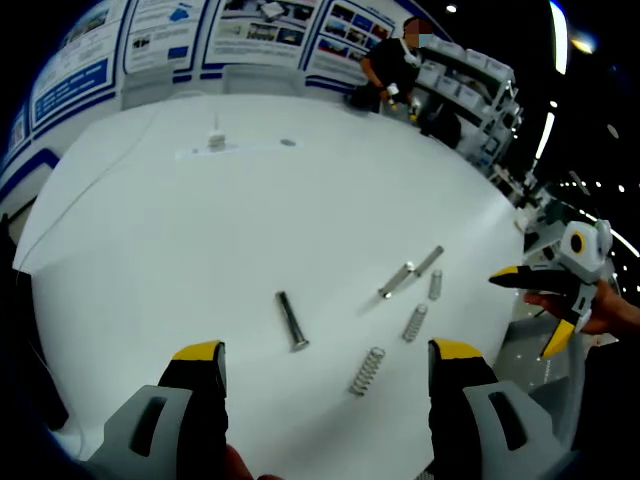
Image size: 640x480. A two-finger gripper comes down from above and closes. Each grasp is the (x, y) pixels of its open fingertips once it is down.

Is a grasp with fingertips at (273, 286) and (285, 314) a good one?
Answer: No

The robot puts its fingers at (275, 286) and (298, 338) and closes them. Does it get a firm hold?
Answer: No

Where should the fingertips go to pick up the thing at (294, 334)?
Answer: [[274, 326], [304, 315]]

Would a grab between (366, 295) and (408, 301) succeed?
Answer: No

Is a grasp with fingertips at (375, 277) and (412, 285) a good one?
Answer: Yes

